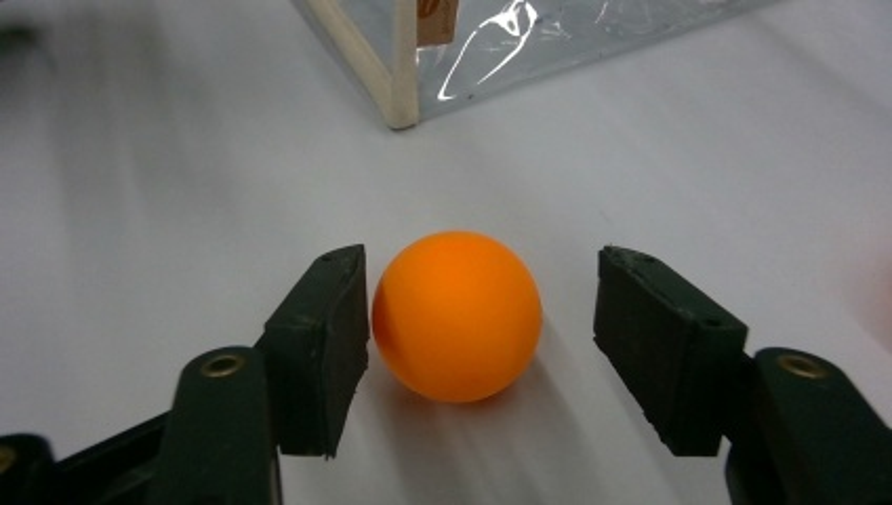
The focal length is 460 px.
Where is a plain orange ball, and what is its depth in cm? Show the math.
Pixel: (457, 306)
Edge pixels: (457, 232), (457, 400)
Apparent span = 400 - 232 = 168 px
Real span ≈ 3.7 cm
Distance from the camera = focal length * real span / apparent span = 460 * 3.7 / 168 = 10.1 cm
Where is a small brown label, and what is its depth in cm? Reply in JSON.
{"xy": [440, 26], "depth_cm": 15.6}
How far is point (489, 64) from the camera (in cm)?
19.2
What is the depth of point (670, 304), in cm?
7.3
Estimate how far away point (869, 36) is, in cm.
20.9
